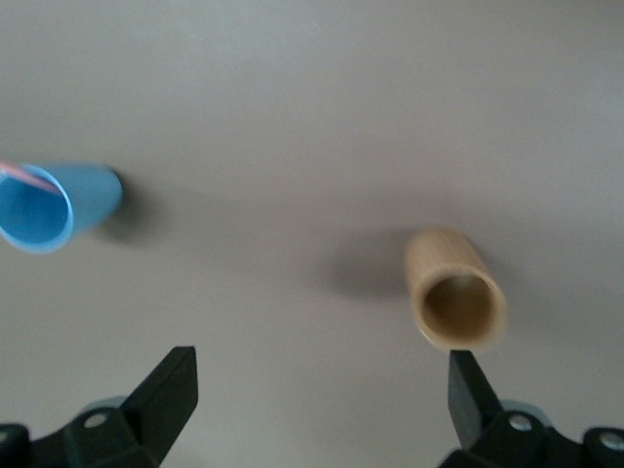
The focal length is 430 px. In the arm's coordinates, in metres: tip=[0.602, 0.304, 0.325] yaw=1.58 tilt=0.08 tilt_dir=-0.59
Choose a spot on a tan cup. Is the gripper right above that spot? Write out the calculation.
Tan cup: pixel (453, 294)
Going straight down, the gripper lands at: (356, 201)
Offset right in the image ~ 0.107 m
Offset up in the image ~ -0.102 m
Image right, in the arm's axes = (cos(yaw), sin(yaw)) = (cos(1.58), sin(1.58)) = (-0.009, 1.000)
Image up, in the arm's axes = (-sin(yaw), cos(yaw)) = (-1.000, -0.009)
Move = offset right * image right + offset up * image up = 0.107 * (-0.009, 1.000) + (-0.102) * (-1.000, -0.009) = (0.101, 0.108) m
New position = tip + move = (0.602, 0.304) + (0.101, 0.108) = (0.703, 0.412) m
Distance to move = sqrt(0.101**2 + 0.108**2) = 0.148 m
Lined up (within 0.02 m)? 0.148 >= 0.02, so no
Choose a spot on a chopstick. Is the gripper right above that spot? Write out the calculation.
Chopstick: pixel (21, 172)
Going straight down, the gripper lands at: (356, 201)
Offset right in the image ~ -0.309 m
Offset up in the image ~ 0.047 m
Image right, in the arm's axes = (cos(yaw), sin(yaw)) = (cos(1.58), sin(1.58)) = (-0.009, 1.000)
Image up, in the arm's axes = (-sin(yaw), cos(yaw)) = (-1.000, -0.009)
Move = offset right * image right + offset up * image up = -0.309 * (-0.009, 1.000) + 0.047 * (-1.000, -0.009) = (-0.044, -0.309) m
New position = tip + move = (0.602, 0.304) + (-0.044, -0.309) = (0.558, -0.005) m
Distance to move = sqrt((-0.044)**2 + (-0.309)**2) = 0.312 m
Lined up (within 0.02 m)? 0.312 >= 0.02, so no
